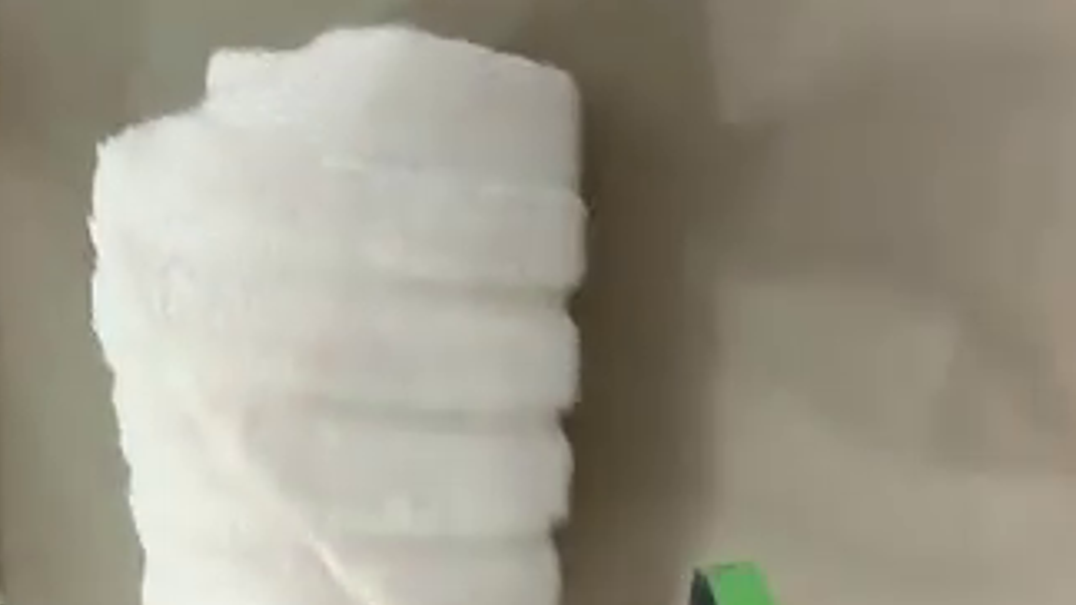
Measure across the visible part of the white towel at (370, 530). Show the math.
Actual span: about 6.6 cm
Edges: (141, 530), (549, 530)
Span in the image = 549 - 141 = 408 px
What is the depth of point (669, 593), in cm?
21.0
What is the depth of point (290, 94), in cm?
16.4
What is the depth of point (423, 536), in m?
0.17
